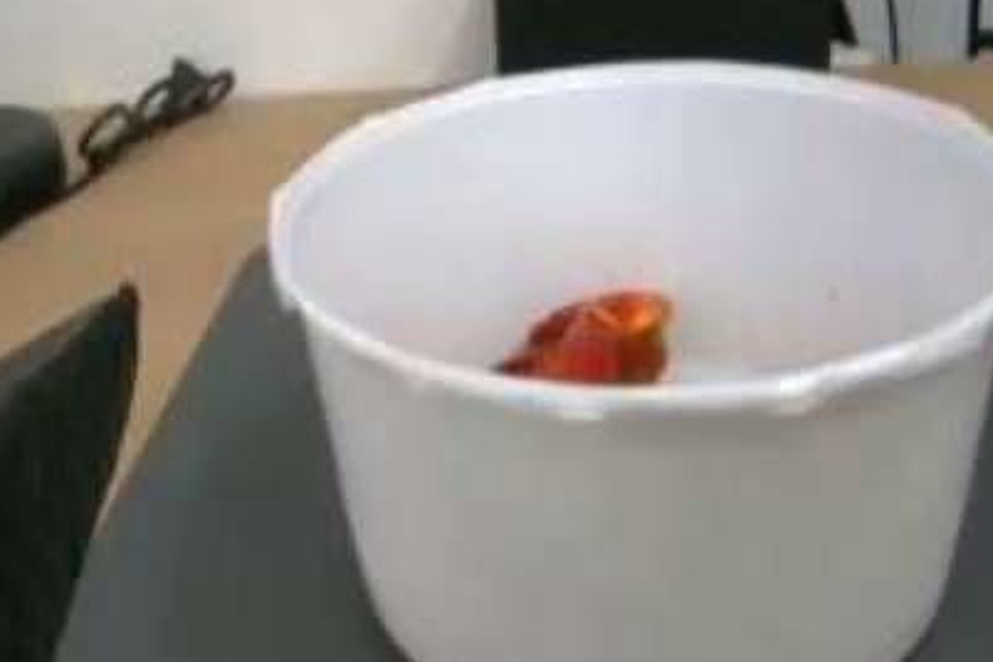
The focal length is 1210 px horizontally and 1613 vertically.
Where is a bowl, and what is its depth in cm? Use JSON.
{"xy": [665, 398], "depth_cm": 25.8}
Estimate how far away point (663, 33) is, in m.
0.72
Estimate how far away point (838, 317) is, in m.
0.42
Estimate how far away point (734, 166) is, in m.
0.45
